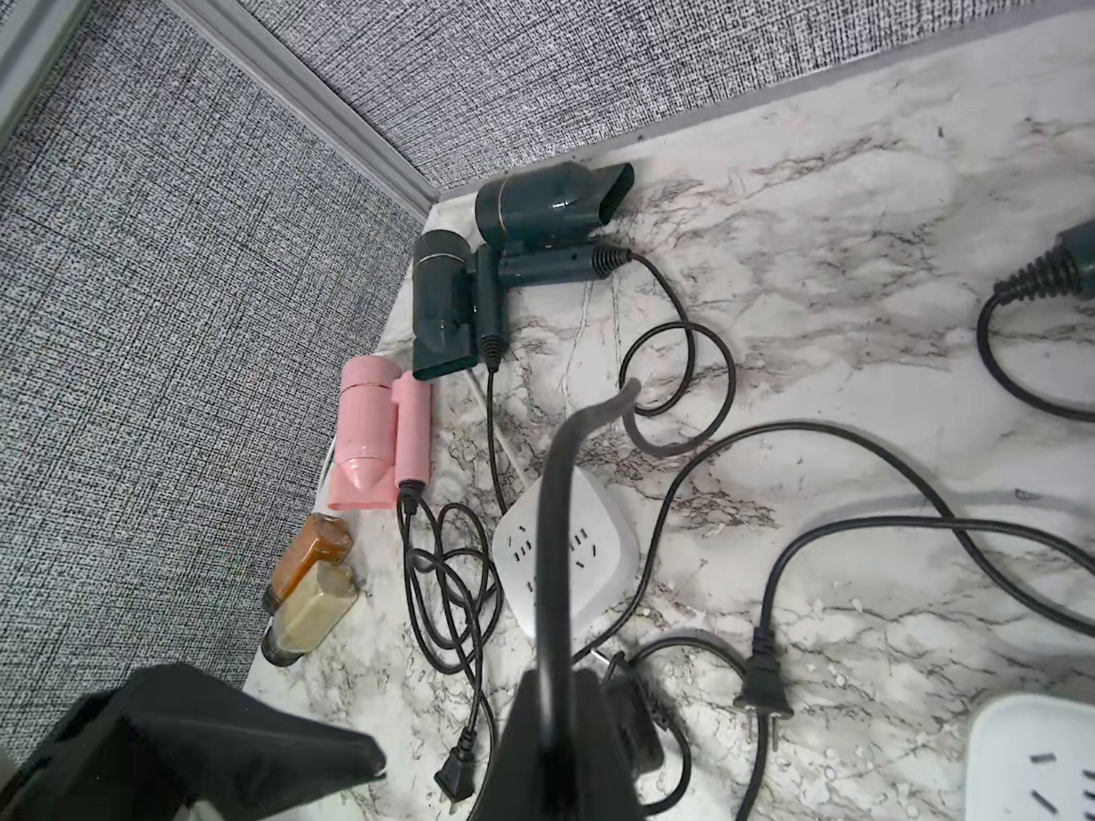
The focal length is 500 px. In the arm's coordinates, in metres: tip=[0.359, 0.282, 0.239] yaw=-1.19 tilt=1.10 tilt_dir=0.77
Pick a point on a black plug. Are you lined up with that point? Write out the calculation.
Black plug: at (458, 771)
Spot straight below the gripper: (568, 703)
Gap right in the image ≈ -0.251 m
Gap up in the image ≈ -0.036 m
Image right, in the arm's axes = (cos(yaw), sin(yaw)) = (cos(-1.19), sin(-1.19)) = (0.372, -0.928)
Image up, in the arm's axes = (-sin(yaw), cos(yaw)) = (0.928, 0.372)
Move = gap right · image right + gap up · image up = -0.251 · (0.372, -0.928) + (-0.036) · (0.928, 0.372) = (-0.127, 0.220) m
Goal = tip + move = (0.359, 0.282) + (-0.127, 0.220) = (0.232, 0.502) m
Distance to move = √((-0.127)² + 0.220²) = 0.254 m
Lined up (within 0.02 m)? 0.254 ≥ 0.02, so no
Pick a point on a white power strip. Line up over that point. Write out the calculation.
White power strip: at (601, 536)
Spot straight below the gripper: (568, 703)
Gap right in the image ≈ -0.114 m, ignoring height (the point only appears right of the landing spot because of the viewpoint)
Gap up in the image ≈ 0.097 m
Image right, in the arm's axes = (cos(yaw), sin(yaw)) = (cos(-1.19), sin(-1.19)) = (0.372, -0.928)
Image up, in the arm's axes = (-sin(yaw), cos(yaw)) = (0.928, 0.372)
Move = gap right · image right + gap up · image up = -0.114 · (0.372, -0.928) + 0.097 · (0.928, 0.372) = (0.048, 0.142) m
Goal = tip + move = (0.359, 0.282) + (0.048, 0.142) = (0.407, 0.424) m
Distance to move = √(0.048² + 0.142²) = 0.150 m
Lined up before moving (within 0.02 m)? 0.150 ≥ 0.02, so no
